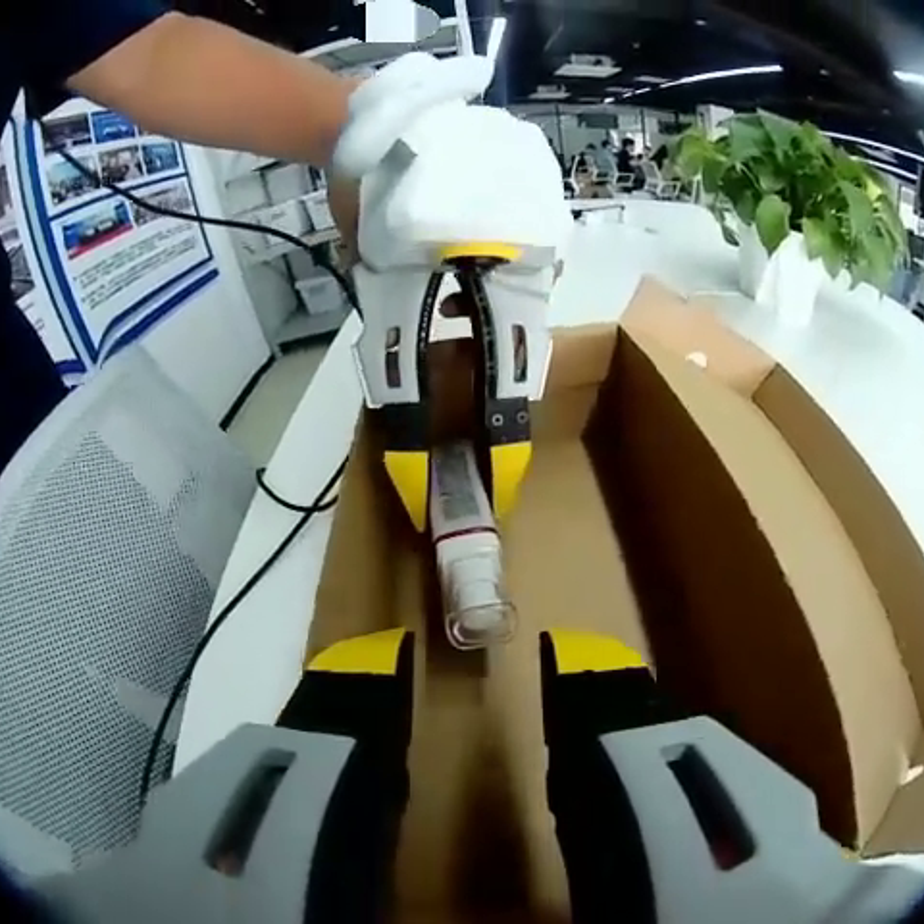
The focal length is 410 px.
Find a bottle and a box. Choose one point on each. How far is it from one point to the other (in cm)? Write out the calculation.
Bottle: at (482, 616), depth ≈ 14.2 cm
Box: at (699, 520), depth ≈ 15.8 cm
Offset across the image ≈ 10.1 cm
Depth offset = 15.8 − 14.2 = 1.6 cm
Total distance = √(offset across the image² + depth offset²) = √(10.1² + 1.6²) = 10.2 cm
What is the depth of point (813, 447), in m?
0.212
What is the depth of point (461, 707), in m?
0.163
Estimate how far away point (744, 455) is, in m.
0.156
